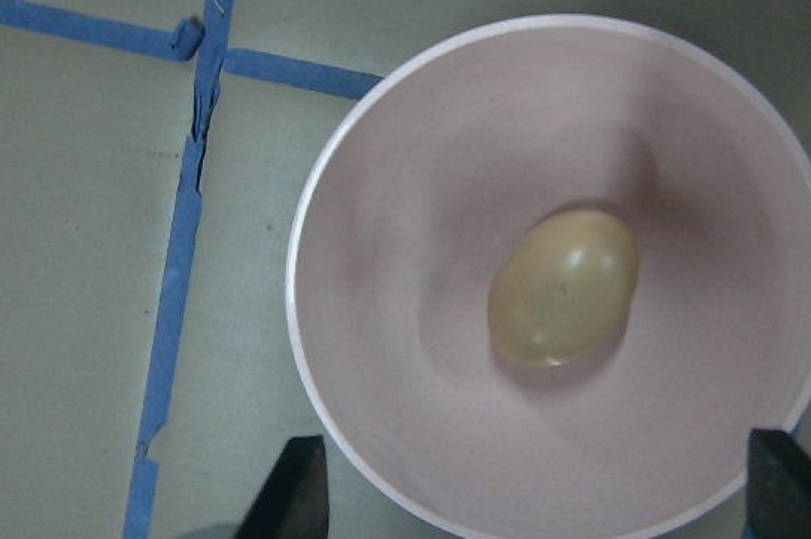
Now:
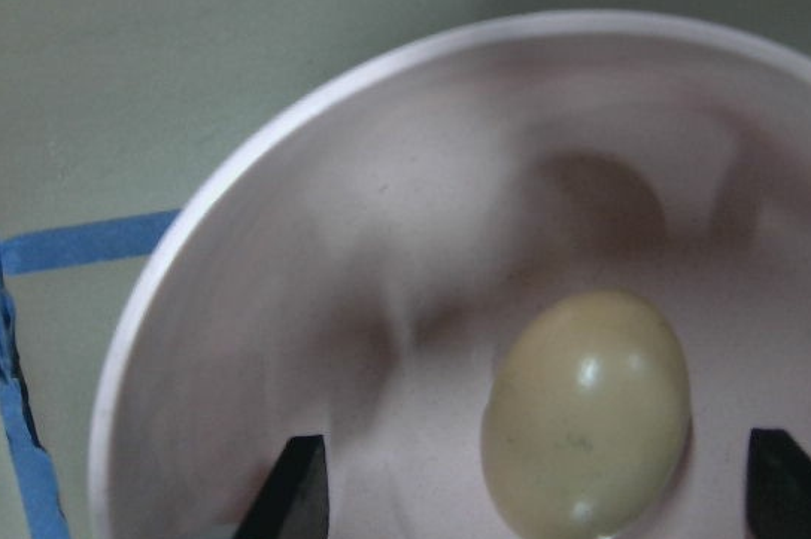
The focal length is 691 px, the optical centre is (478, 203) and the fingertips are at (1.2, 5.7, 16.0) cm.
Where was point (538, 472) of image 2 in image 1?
[522, 308]
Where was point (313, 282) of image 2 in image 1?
[429, 143]
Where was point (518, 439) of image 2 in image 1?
[517, 285]
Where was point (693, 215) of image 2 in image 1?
[676, 191]
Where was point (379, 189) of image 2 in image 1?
[490, 100]
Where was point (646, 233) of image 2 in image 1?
[641, 192]
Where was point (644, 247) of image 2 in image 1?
[637, 201]
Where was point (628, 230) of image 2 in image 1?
[630, 186]
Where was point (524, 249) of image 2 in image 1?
[560, 176]
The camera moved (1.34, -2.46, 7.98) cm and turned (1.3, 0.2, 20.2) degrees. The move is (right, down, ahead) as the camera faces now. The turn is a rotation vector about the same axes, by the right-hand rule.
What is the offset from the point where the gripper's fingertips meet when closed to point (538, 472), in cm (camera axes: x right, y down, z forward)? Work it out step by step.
Match in image 1: (522, 308)
Lens distortion: small
Without the rotation = (522, 308) rotated by (-1.3, -0.2, -20.2) degrees = (556, 302)
Parallax in y = 302 - 472 = -170 px
Pixels from centre = 302 - 203 = 99 px
Depth = (focal length * move down - pixels from centre * move ahead) / parallax = (691 * (-2.46) - 99 * 7.98) / (-170) = (-1699.86 - 790.02) / (-170) = -2489.88 / (-170) = 14.6 cm
Right of the camera = (x - centre x) * depth / focal length = (538 - 478) * 14.6 / 691 = 1.3 cm
Down from the camera = (y - centre y) * depth / focal length = (472 - 203) * 14.6 / 691 = 5.7 cm
Offset = (right, down, depth) - fingertips = (1.3, 5.7, 14.6) - (1.2, 5.7, 16.0) = (0.1, 0.0, -1.4) cm
Between the fingers? yes
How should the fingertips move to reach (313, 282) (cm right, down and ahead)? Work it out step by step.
Match in image 1: (429, 143)
Lens distortion: small
Without the rotation = (429, 143) rotated by (-1.3, -0.2, -20.2) degrees = (412, 179)
Parallax in y = 179 - 282 = -103 px
Pixels from centre = 179 - 203 = -24 px
Depth = (focal length * move down - pixels from centre * move ahead) / parallax = (691 * (-2.46) - (-24) * 7.98) / (-103) = (-1699.86 - (-191.52)) / (-103) = -1508.34 / (-103) = 14.6 cm
Right of the camera = (x - centre x) * depth / focal length = (313 - 478) * 14.6 / 691 = -3.5 cm
Down from the camera = (y - centre y) * depth / focal length = (282 - 203) * 14.6 / 691 = 1.7 cm
Offset = (right, down, depth) - fingertips = (-3.5, 1.7, 14.6) - (1.2, 5.7, 16.0) = (-4.7, -4.0, -1.4) cm
Between the fingers? no
